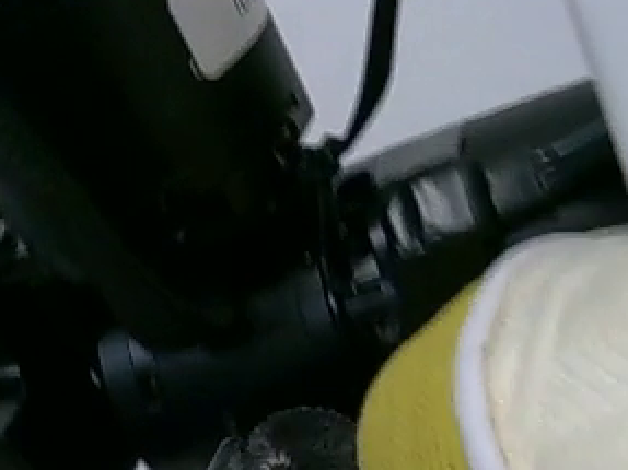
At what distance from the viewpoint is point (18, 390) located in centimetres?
17.2

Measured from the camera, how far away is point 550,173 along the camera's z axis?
5.73 inches

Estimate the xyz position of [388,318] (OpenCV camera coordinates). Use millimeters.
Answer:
(13, 15, 150)

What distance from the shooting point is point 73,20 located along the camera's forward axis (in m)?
0.132

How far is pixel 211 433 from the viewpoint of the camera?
16.4cm

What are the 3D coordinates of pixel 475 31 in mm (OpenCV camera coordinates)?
(83, -104, 460)

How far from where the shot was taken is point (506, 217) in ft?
0.478

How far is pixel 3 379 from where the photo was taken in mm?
172

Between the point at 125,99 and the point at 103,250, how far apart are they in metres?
0.025

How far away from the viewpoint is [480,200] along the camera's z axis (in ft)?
0.482

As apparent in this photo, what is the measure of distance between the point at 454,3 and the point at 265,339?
34.3cm

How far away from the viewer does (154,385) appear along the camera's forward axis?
167mm

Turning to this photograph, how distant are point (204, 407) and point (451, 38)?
342 mm

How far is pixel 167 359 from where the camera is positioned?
6.43 inches

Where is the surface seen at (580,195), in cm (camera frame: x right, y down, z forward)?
(4.4, -0.6, 14.6)
